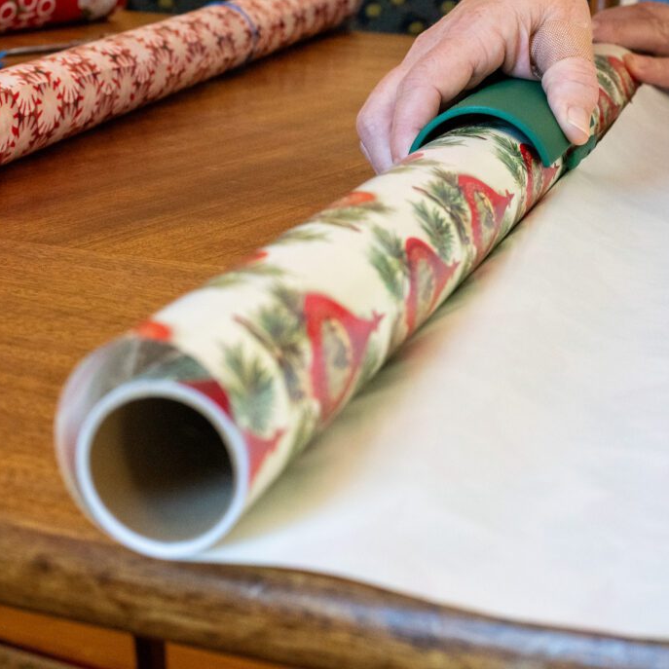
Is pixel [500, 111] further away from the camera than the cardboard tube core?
yes
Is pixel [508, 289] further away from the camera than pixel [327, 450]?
yes
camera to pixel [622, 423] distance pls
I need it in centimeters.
49.6 cm
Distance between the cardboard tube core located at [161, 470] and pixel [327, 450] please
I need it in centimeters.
4.4 cm
